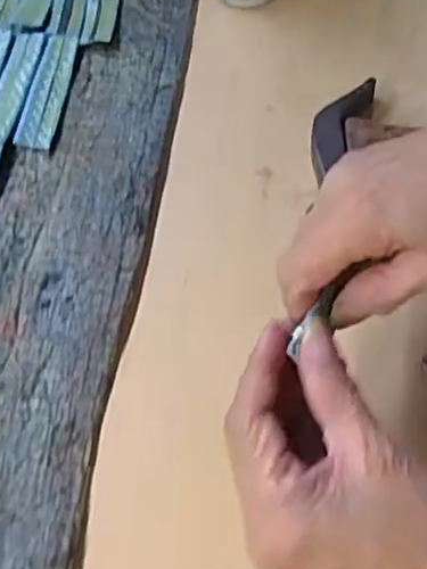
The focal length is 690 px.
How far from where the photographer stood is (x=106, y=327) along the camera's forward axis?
353 millimetres

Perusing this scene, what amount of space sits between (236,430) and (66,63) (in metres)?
0.256

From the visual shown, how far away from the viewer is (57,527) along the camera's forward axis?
324 mm

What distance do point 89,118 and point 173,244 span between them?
0.094 m

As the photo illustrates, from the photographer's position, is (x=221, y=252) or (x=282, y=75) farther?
(x=282, y=75)

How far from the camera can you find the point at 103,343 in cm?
35.0

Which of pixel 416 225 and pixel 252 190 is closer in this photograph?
pixel 416 225

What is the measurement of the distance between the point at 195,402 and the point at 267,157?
136mm

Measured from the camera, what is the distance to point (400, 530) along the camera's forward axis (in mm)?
230

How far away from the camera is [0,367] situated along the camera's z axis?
350mm

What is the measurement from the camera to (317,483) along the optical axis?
0.241 metres

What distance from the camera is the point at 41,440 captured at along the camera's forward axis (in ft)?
1.109

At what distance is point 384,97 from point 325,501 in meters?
0.246

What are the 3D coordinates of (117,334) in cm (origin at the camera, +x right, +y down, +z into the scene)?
(-4.4, 2.1, 35.2)

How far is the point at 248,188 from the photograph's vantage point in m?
0.381

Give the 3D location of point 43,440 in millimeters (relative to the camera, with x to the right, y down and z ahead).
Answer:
(-72, 65, 338)

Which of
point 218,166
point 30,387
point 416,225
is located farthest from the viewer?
point 218,166

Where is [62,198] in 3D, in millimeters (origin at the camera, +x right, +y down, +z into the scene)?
(-79, -48, 379)

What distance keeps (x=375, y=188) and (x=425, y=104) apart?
174mm

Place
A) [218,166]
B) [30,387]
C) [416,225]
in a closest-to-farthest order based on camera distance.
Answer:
[416,225] → [30,387] → [218,166]

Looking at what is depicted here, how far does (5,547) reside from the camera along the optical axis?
0.322m

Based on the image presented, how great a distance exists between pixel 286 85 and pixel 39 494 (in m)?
0.244

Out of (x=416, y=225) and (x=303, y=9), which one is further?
(x=303, y=9)
